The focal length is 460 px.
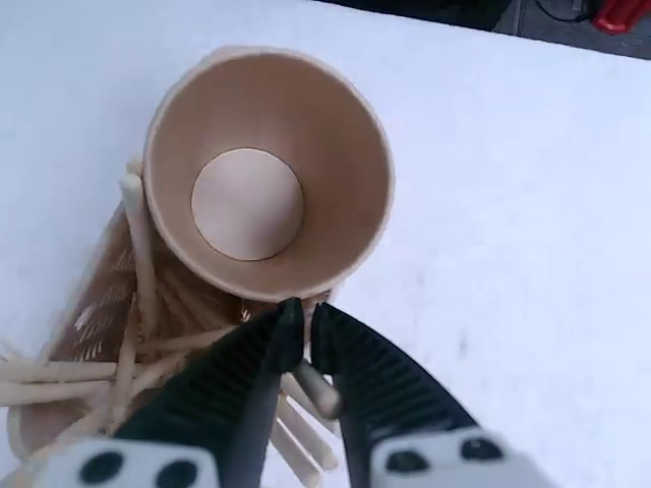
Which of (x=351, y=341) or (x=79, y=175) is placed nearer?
(x=351, y=341)

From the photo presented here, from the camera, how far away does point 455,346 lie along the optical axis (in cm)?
30.3

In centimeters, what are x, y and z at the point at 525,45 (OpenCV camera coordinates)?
(14.4, -15.2, 35.2)

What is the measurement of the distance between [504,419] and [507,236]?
121mm

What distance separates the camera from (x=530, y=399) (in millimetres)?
294

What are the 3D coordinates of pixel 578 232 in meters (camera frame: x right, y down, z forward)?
(0.169, -0.008, 0.322)

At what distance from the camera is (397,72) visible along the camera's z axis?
346 millimetres

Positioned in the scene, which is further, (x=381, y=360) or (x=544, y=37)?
(x=544, y=37)

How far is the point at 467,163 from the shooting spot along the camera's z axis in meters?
0.332

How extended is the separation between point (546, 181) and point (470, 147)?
0.193ft

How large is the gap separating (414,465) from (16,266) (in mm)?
331

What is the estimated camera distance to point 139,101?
34.5 centimetres

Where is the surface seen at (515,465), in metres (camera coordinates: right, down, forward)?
(0.029, 0.035, 0.074)

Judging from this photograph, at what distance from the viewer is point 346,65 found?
348 millimetres

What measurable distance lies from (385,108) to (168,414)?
294 mm

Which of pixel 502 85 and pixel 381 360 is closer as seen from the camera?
pixel 381 360

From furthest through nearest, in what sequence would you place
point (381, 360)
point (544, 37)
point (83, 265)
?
point (544, 37) > point (83, 265) > point (381, 360)

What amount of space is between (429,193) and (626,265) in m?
0.142

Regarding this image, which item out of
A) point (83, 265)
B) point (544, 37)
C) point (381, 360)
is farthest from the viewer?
point (544, 37)

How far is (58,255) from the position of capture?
1.029 feet

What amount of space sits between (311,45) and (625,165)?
24.7cm

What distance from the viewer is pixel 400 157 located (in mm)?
332

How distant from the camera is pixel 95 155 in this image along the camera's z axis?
33.2cm
